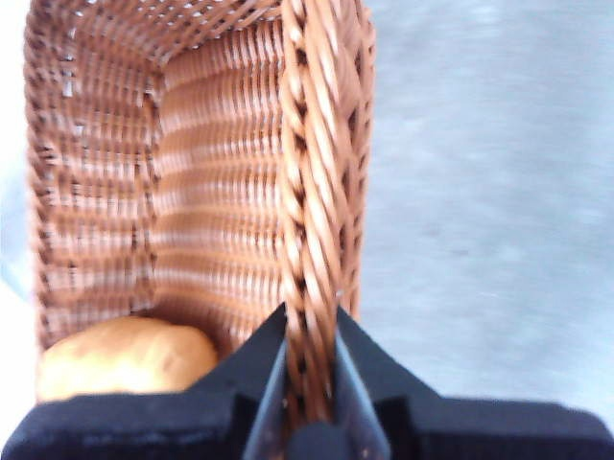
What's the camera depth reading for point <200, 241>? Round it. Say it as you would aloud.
twenty-two centimetres
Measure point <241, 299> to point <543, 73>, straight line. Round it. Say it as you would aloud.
twenty-six centimetres
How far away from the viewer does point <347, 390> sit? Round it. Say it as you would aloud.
eight centimetres
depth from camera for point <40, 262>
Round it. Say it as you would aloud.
twenty-one centimetres
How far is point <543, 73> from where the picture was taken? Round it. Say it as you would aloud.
thirty centimetres
